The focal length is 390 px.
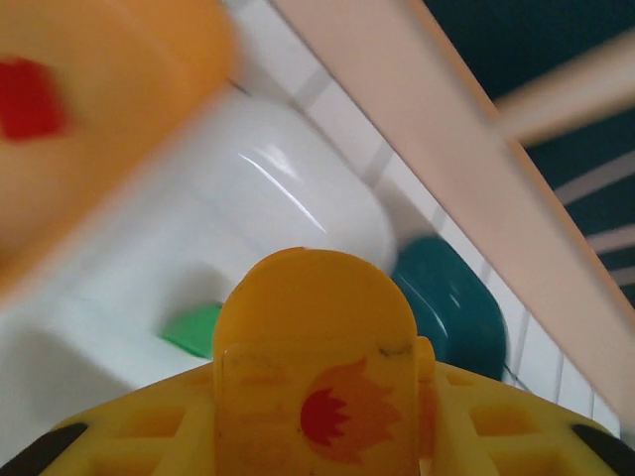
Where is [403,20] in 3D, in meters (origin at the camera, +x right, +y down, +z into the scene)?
(0.072, -0.182, 0.321)

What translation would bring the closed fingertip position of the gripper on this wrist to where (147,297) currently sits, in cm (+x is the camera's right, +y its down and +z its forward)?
(-10.6, 0.1, 15.0)

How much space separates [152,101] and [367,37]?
19.5cm

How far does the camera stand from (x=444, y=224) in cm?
44.7

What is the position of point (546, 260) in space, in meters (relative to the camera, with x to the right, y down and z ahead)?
(0.263, 0.023, 0.444)

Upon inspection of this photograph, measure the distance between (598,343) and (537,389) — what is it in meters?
0.10

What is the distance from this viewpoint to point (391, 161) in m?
0.41

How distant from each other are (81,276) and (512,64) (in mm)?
343

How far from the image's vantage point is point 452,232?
1.485ft

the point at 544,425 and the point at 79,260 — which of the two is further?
the point at 79,260

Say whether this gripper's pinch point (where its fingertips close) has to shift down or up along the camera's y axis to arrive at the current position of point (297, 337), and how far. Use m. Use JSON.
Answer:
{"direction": "up", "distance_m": 0.018}

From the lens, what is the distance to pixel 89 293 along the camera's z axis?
22.5 centimetres

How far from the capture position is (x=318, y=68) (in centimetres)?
37.9

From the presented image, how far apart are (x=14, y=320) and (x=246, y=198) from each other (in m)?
0.16

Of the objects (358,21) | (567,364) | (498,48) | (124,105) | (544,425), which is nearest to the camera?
(544,425)

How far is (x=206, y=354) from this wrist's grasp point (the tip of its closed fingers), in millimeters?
152

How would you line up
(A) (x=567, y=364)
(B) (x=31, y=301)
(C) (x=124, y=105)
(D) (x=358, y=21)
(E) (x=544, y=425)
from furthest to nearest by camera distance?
(A) (x=567, y=364) → (D) (x=358, y=21) → (C) (x=124, y=105) → (B) (x=31, y=301) → (E) (x=544, y=425)

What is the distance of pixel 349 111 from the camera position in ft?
1.28

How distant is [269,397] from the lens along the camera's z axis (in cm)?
6.2

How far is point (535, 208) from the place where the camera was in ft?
1.31

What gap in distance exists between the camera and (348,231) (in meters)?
0.31

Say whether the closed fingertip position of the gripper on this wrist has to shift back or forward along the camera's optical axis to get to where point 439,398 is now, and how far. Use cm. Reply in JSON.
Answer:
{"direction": "back", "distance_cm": 2.2}

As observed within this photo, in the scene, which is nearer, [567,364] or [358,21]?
[358,21]

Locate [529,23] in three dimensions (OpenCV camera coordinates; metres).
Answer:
(0.156, -0.159, 0.284)

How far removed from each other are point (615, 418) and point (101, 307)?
2.458ft

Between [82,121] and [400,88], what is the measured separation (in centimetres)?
26.7

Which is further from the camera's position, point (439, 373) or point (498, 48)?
point (498, 48)
